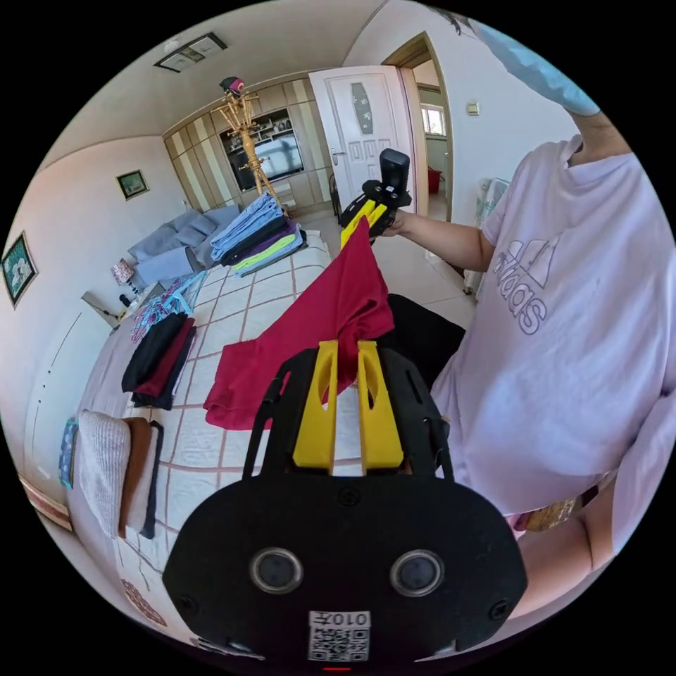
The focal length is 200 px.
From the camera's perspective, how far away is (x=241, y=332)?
23.94 inches

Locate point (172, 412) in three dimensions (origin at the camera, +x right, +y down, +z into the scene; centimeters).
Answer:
(-51.8, 20.9, 46.1)

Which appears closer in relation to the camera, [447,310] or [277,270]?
[277,270]

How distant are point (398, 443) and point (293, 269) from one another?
0.841 meters

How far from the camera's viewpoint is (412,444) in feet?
0.212

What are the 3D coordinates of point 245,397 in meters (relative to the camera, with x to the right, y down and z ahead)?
(-0.222, 0.122, 0.425)

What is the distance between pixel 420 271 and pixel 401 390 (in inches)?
70.76

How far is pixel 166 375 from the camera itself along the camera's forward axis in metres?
0.482

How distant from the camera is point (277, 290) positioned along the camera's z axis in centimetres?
71.5

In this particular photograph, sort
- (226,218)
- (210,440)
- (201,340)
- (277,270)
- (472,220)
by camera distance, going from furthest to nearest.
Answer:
(226,218) > (472,220) > (277,270) > (201,340) > (210,440)

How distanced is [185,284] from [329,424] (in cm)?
136.5

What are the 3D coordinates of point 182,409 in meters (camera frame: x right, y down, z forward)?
(-0.474, 0.192, 0.463)

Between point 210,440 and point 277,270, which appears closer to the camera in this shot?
point 210,440

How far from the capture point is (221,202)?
2.798m

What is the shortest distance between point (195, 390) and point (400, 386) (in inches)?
24.92

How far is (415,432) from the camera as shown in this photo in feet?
0.226

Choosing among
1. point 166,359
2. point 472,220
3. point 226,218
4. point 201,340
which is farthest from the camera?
point 226,218

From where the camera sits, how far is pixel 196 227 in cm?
231.6

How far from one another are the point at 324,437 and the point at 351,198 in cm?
252.4

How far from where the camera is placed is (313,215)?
10.250 ft

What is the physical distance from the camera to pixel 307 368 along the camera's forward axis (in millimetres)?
99

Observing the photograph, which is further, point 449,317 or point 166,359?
point 449,317

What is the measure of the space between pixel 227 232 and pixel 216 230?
2.633 m
